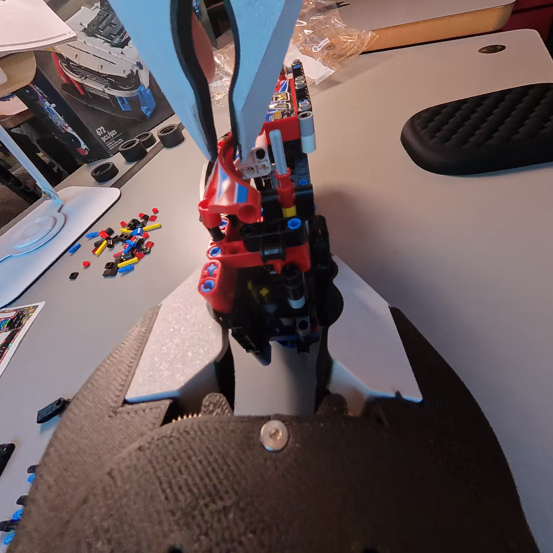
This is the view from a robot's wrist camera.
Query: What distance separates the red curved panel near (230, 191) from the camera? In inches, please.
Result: Roughly 2.9 inches from the viewpoint.
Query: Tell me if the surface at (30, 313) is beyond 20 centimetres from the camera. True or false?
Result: True.
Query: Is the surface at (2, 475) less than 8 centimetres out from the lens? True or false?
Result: False.
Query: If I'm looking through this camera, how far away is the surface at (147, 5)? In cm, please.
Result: Looks like 6.5 centimetres.
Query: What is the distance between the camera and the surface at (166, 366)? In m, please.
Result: It's 0.068 metres away.
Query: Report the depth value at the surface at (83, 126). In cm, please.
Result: The camera is 42.4 centimetres from the surface at (83, 126).
